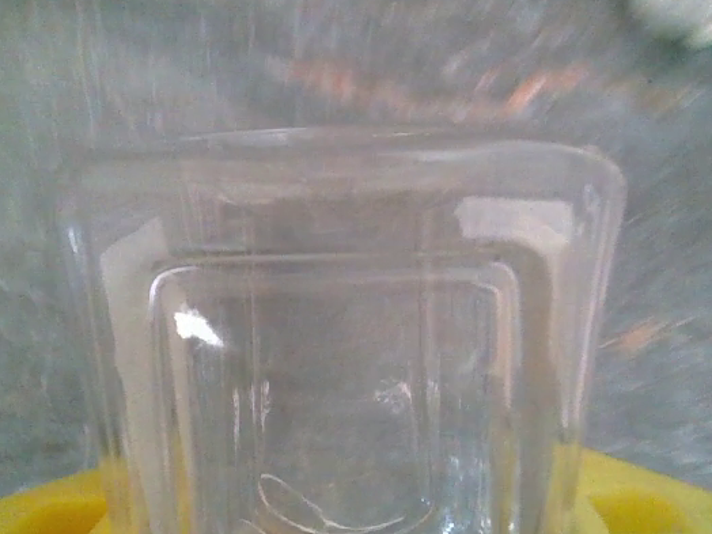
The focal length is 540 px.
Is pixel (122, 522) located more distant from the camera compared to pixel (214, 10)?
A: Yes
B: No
B
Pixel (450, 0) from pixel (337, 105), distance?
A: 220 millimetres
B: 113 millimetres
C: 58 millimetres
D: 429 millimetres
C
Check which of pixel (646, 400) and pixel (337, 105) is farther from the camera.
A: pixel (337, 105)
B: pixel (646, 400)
B
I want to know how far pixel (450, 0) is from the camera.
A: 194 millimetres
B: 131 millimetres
A
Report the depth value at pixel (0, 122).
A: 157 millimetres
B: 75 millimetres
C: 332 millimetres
A
